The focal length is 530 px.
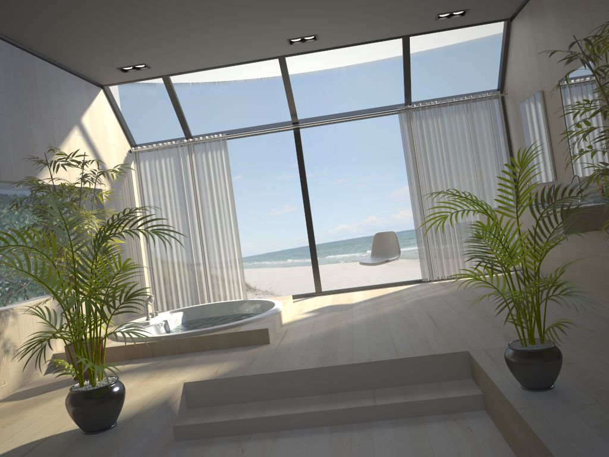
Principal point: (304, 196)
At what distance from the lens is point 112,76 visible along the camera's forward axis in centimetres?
570

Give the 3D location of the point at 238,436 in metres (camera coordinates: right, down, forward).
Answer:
(-0.39, 1.41, 3.11)

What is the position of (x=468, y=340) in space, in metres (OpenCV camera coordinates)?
(1.10, 0.96, 3.52)

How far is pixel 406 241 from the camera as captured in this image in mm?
16312

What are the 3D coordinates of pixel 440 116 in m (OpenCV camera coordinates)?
(1.60, -0.94, 6.20)

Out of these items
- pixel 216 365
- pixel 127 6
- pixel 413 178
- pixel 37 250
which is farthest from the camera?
pixel 413 178

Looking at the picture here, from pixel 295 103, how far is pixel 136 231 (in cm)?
1108

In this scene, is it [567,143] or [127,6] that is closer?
[127,6]

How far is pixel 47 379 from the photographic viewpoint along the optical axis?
4023 millimetres

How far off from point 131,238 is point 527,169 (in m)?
4.56

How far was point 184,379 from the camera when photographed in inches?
138

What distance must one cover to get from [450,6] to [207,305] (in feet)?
13.0

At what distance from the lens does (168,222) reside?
6.41 m

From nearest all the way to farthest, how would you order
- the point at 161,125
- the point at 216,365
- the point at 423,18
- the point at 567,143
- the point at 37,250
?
the point at 37,250, the point at 216,365, the point at 567,143, the point at 423,18, the point at 161,125

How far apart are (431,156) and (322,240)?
34.9 feet

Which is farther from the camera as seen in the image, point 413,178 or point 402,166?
point 402,166

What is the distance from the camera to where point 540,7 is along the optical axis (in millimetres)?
4787

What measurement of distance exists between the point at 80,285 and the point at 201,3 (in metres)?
2.48

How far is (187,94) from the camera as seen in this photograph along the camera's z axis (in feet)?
52.9

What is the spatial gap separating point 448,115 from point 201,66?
2881 millimetres

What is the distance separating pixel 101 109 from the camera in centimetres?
590

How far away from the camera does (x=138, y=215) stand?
21.3 feet

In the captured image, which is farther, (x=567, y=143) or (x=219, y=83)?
(x=219, y=83)
